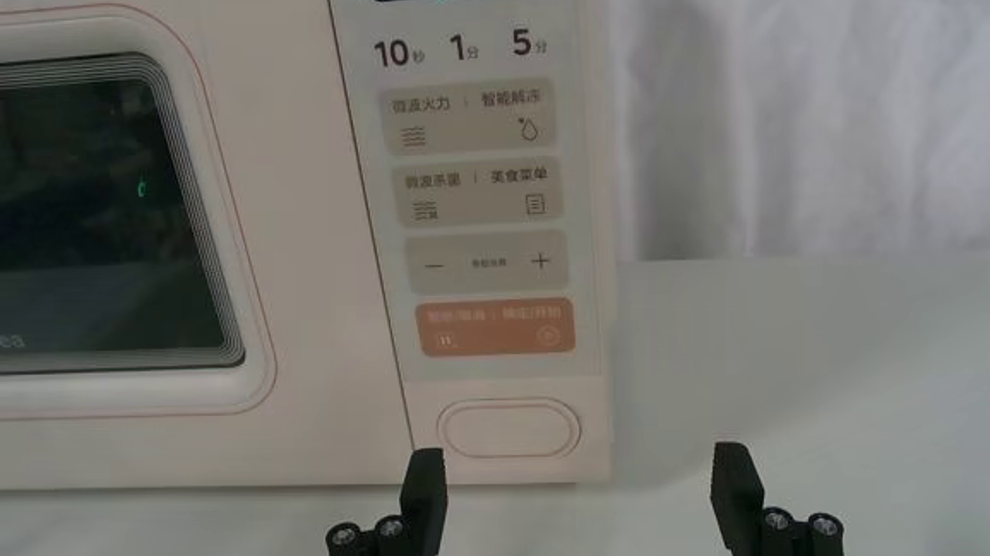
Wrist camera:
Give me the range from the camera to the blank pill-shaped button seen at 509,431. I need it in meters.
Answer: It's roughly 0.271 meters from the lens.
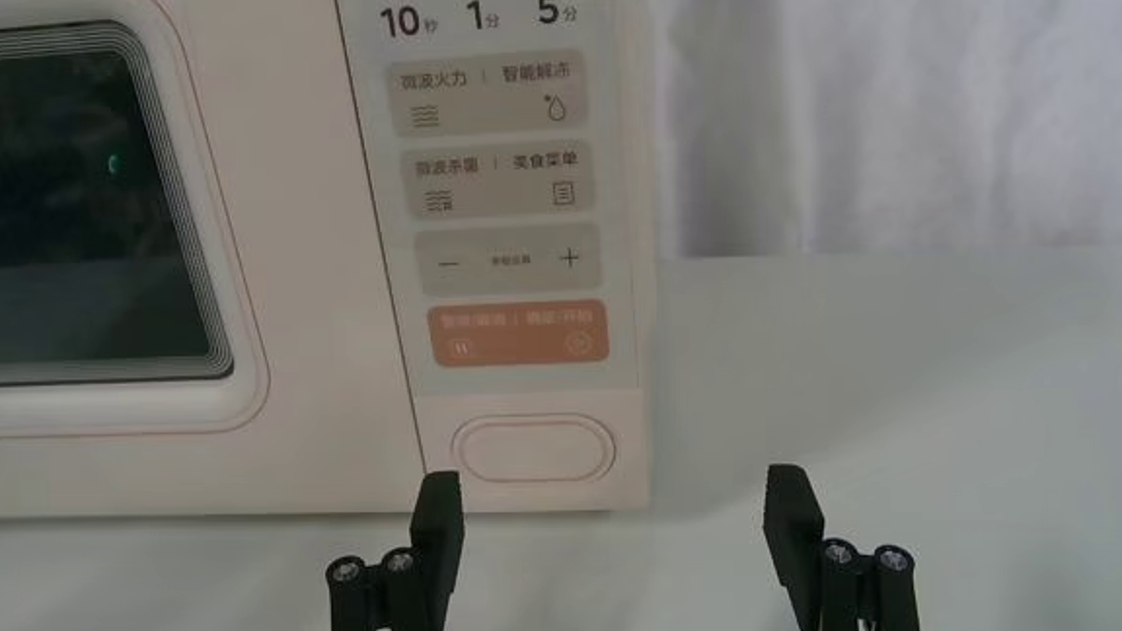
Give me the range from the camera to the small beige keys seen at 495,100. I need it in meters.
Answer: It's roughly 0.224 meters from the lens.
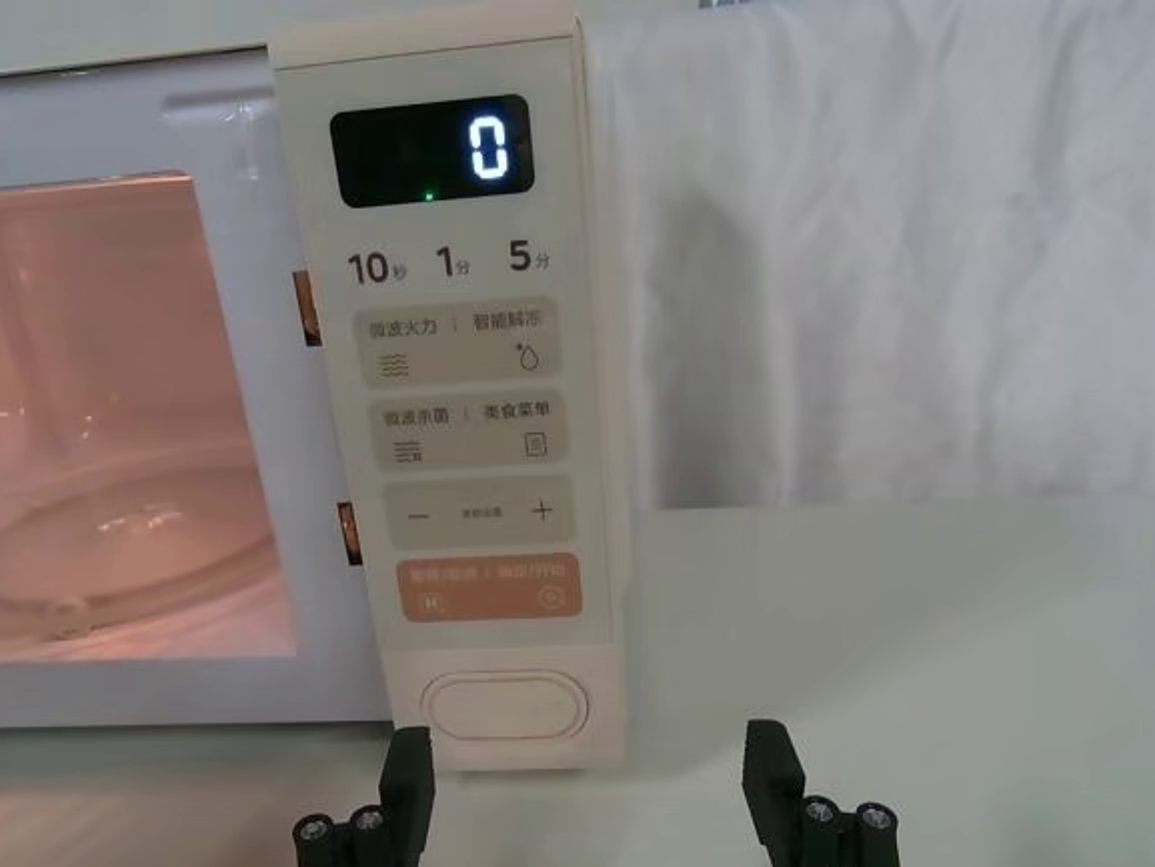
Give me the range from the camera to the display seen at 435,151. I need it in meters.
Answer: It's roughly 0.206 meters from the lens.
